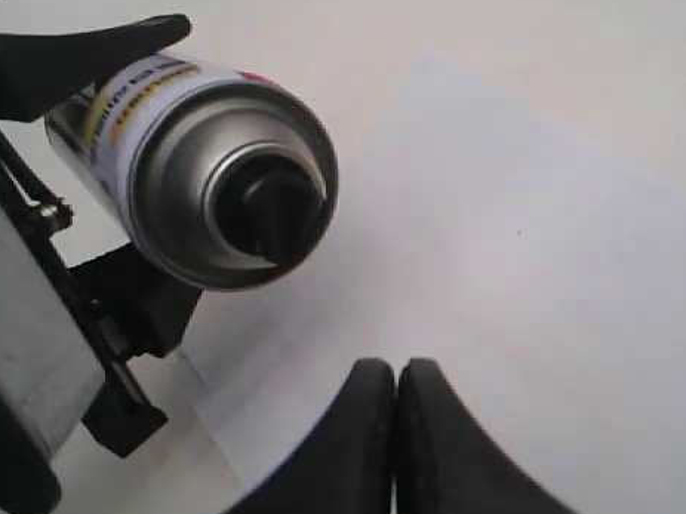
Between the point at (544, 209) and the point at (331, 268), which is at greater depth? the point at (331, 268)
Is the point at (83, 473) more distant from the camera than 900 millimetres? no
Tell me the distance from the camera to the point at (654, 492). 266 millimetres
Please give distance of the point at (507, 168) from the point at (83, 473). 302 millimetres
